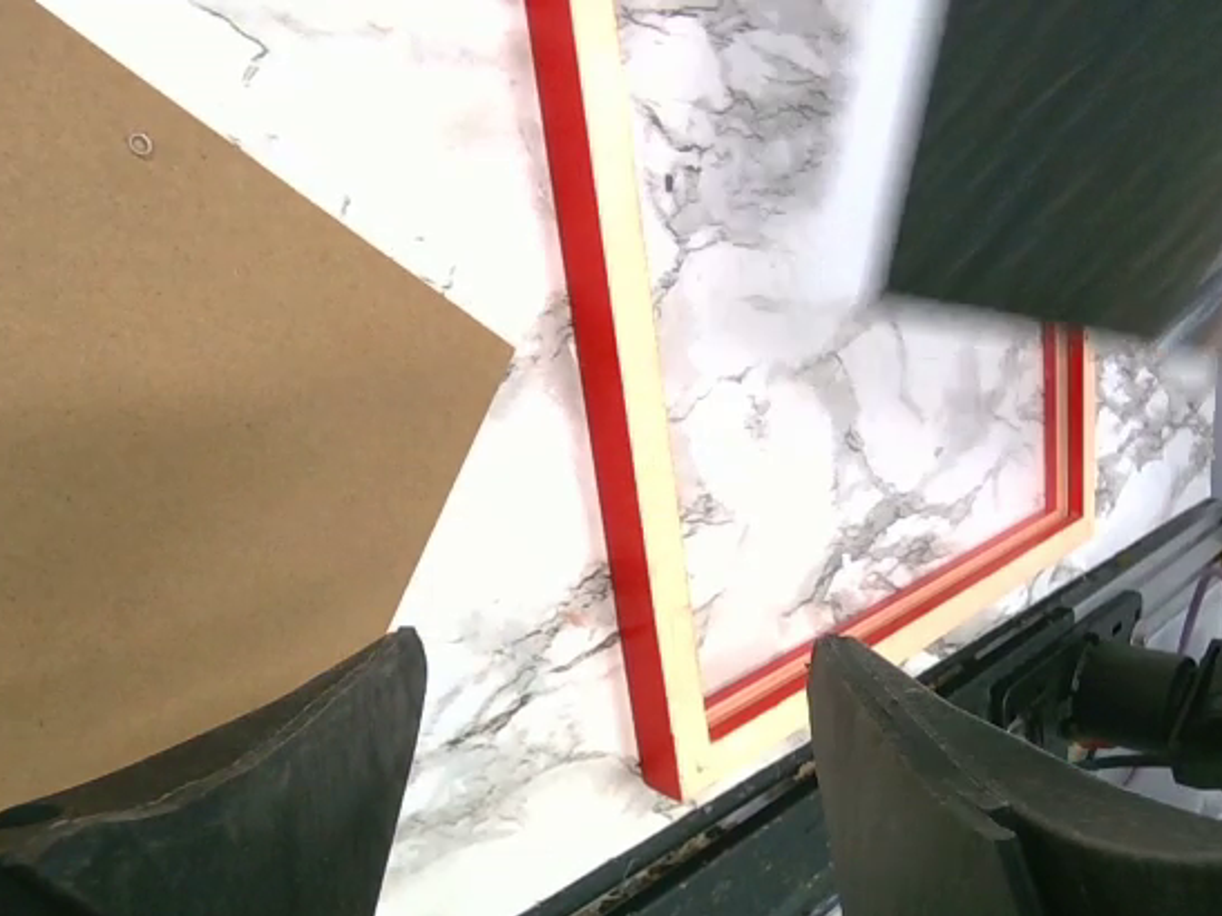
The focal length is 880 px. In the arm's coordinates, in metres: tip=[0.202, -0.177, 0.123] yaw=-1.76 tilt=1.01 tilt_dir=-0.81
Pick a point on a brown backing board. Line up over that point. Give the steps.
Brown backing board: at (213, 412)
Going straight down, the gripper lands at: (361, 587)
Gap right in the picture ≈ -0.034 m
Gap up in the picture ≈ 0.043 m
Picture right, in the arm's axes = (cos(yaw), sin(yaw)) = (cos(-1.76), sin(-1.76)) = (-0.188, -0.982)
Picture up, in the arm's axes = (-sin(yaw), cos(yaw)) = (0.982, -0.188)
Move = gap right * picture right + gap up * picture up = -0.034 * (-0.188, -0.982) + 0.043 * (0.982, -0.188) = (0.049, 0.025) m
Goal = tip + move = (0.202, -0.177) + (0.049, 0.025) = (0.251, -0.152) m
Length of the move = sqrt(0.049^2 + 0.025^2) = 0.055 m
Already lined up (within 0.02 m)? 0.055 >= 0.02, so no
